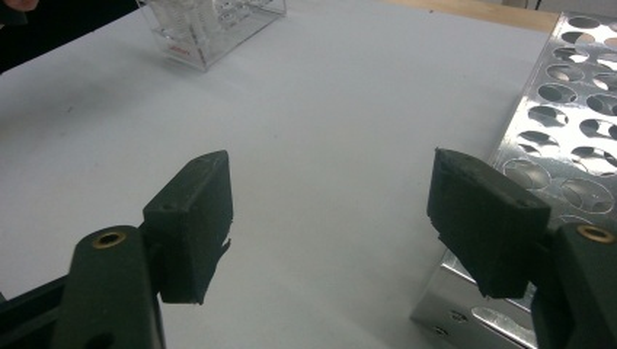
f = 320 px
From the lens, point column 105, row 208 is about 25 centimeters away.
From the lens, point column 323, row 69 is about 34 centimeters away.
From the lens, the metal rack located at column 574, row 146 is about 15 centimeters away.
